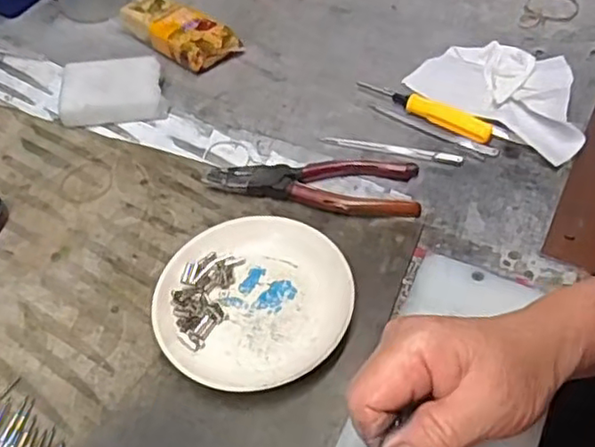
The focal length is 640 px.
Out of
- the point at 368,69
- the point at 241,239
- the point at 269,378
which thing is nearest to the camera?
the point at 269,378

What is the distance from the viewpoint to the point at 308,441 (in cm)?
35.1

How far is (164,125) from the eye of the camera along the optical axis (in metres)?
0.516

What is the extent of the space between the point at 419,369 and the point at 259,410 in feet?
0.432

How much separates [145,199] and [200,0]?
0.264 m

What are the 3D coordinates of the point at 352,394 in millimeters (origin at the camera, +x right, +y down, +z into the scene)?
(23, 70, 265)

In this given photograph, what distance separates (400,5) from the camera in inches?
23.57

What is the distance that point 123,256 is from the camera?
439mm

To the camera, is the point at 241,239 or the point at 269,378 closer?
the point at 269,378

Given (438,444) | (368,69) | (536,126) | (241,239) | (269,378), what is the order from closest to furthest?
(438,444)
(269,378)
(241,239)
(536,126)
(368,69)

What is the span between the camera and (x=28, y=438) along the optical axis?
0.360 metres

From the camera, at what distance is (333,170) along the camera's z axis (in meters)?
0.467

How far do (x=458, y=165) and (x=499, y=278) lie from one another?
0.339 ft

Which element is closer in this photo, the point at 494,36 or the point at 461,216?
the point at 461,216

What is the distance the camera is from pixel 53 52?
0.583 metres

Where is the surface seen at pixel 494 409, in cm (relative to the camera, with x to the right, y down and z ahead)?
(7.7, 7.3, 25.5)

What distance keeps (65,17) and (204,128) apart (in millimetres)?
220

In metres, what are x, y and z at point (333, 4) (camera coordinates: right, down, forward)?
(0.035, -0.210, 0.614)

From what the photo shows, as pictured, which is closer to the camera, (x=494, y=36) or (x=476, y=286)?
(x=476, y=286)

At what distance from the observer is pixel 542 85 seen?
48.0 centimetres

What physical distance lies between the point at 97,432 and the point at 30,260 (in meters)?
0.140

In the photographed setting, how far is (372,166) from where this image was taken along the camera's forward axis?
18.39 inches

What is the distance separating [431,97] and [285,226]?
0.580 ft
